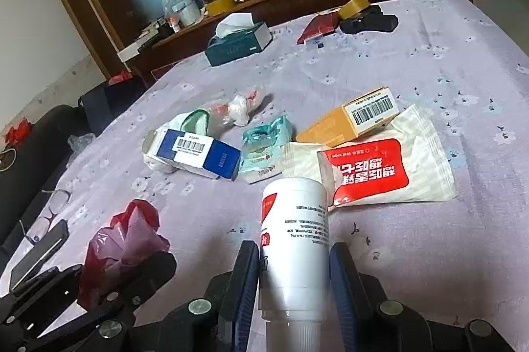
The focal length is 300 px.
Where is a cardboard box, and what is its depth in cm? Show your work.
Location: (350, 121)
Edge pixels: (339, 106), (355, 138)
Size in the image = sqrt((355 - 339)**2 + (138 - 106)**2) = 36 px
Physical size ~ 2.4 cm
Distance = focal length * physical size / size in the image = 300 * 2.4 / 36 = 20.0 cm
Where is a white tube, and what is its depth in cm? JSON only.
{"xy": [295, 231], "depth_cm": 11.8}
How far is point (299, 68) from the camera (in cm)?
48.1
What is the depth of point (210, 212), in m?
0.287
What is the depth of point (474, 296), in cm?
13.7
